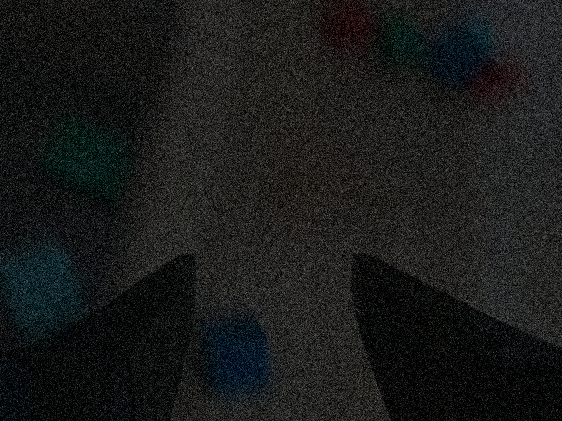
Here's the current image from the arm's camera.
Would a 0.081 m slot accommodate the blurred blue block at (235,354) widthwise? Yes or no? Yes.
